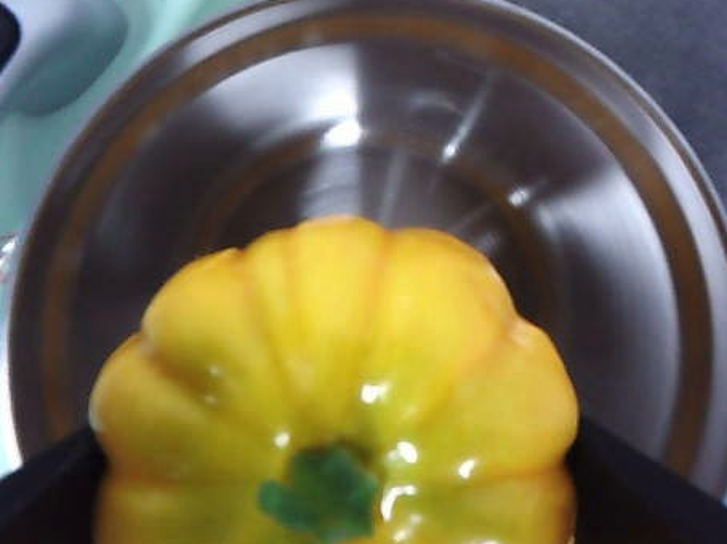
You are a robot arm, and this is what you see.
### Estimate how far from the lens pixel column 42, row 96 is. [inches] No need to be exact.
7

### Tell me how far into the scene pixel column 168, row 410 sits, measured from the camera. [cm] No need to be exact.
10

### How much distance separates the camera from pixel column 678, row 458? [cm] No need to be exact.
16

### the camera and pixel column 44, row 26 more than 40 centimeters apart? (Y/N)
N

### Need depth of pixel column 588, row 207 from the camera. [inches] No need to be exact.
6

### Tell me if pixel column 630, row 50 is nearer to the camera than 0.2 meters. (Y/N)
N

